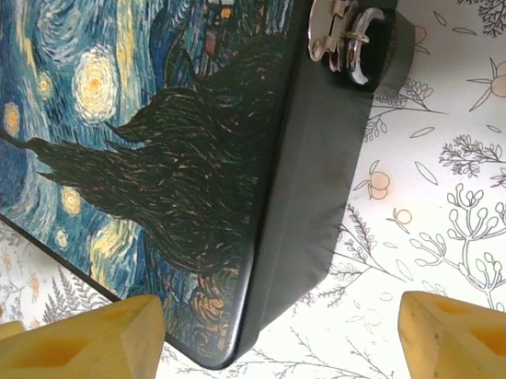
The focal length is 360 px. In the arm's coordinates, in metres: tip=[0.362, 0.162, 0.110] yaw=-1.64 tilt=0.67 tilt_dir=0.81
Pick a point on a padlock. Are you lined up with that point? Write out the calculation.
Padlock: pixel (372, 45)
Where the gripper would land if it went straight down: (382, 238)
Gap right in the image ≈ 0.010 m (measured in the arm's xy plane; from this camera angle, the point appears left of the landing spot)
Gap up in the image ≈ 0.080 m
Image right, in the arm's axes = (cos(yaw), sin(yaw)) = (cos(-1.64), sin(-1.64)) = (-0.069, -0.998)
Image up, in the arm's axes = (-sin(yaw), cos(yaw)) = (0.998, -0.069)
Move = gap right × image right + gap up × image up = 0.010 × (-0.069, -0.998) + 0.080 × (0.998, -0.069) = (0.079, -0.016) m
New position = tip + move = (0.362, 0.162) + (0.079, -0.016) = (0.441, 0.146) m
Distance to move = √(0.079² + (-0.016)²) = 0.081 m
Lined up (within 0.02 m)? 0.081 ≥ 0.02, so no
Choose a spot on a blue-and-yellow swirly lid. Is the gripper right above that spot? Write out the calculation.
Blue-and-yellow swirly lid: pixel (119, 117)
Where the gripper would land if it went straight down: (382, 238)
Gap right in the image ≈ -0.076 m
Gap up in the image ≈ 0.057 m
Image right, in the arm's axes = (cos(yaw), sin(yaw)) = (cos(-1.64), sin(-1.64)) = (-0.069, -0.998)
Image up, in the arm's axes = (-sin(yaw), cos(yaw)) = (0.998, -0.069)
Move = gap right × image right + gap up × image up = -0.076 × (-0.069, -0.998) + 0.057 × (0.998, -0.069) = (0.062, 0.072) m
New position = tip + move = (0.362, 0.162) + (0.062, 0.072) = (0.424, 0.234) m
Distance to move = √(0.062² + 0.072²) = 0.095 m
Lined up (within 0.02 m)? 0.095 ≥ 0.02, so no
